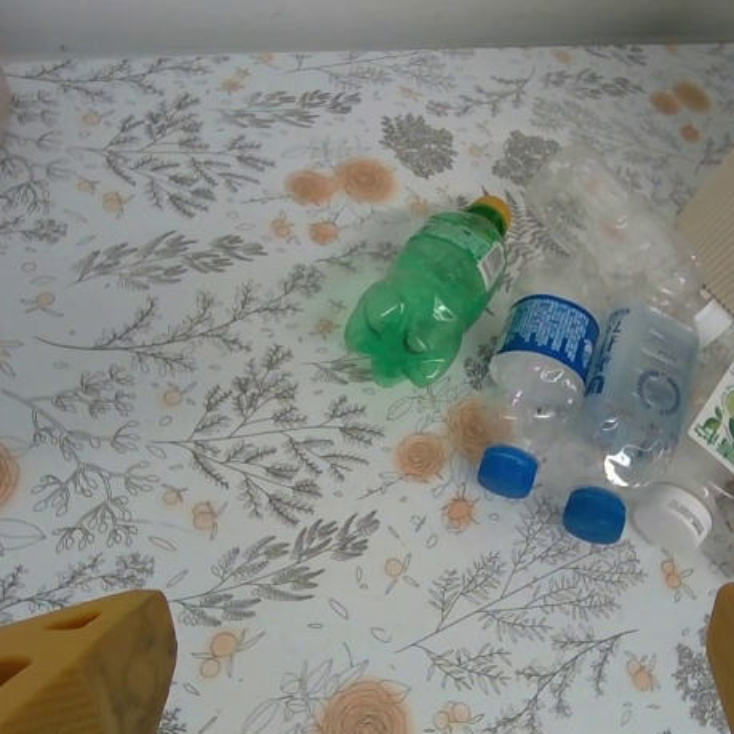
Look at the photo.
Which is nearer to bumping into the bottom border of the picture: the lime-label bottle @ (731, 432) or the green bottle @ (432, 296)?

The lime-label bottle.

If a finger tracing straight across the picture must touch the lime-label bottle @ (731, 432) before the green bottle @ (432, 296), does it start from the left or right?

Right.

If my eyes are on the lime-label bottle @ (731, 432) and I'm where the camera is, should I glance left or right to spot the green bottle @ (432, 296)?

Left.

